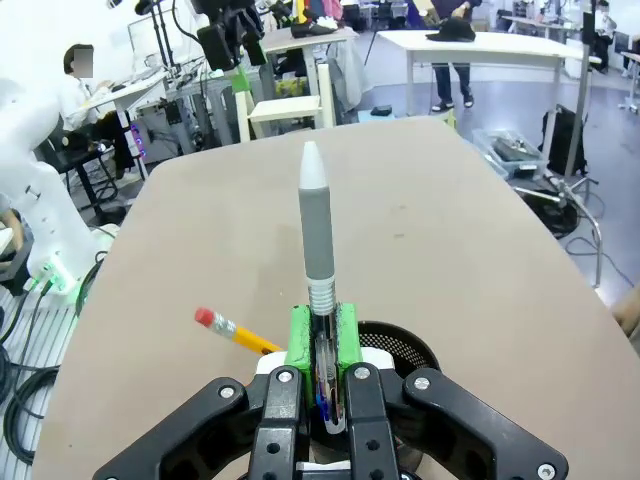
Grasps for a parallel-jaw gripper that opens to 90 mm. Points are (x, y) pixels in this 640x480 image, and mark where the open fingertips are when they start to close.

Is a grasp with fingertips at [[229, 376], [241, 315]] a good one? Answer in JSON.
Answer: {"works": true}

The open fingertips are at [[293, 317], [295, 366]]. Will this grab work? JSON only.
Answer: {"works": false, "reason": "misses"}

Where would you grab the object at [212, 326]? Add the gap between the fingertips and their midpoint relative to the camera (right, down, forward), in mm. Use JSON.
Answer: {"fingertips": [[237, 365], [240, 324]], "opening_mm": 30, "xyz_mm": [-48, 56, 204]}

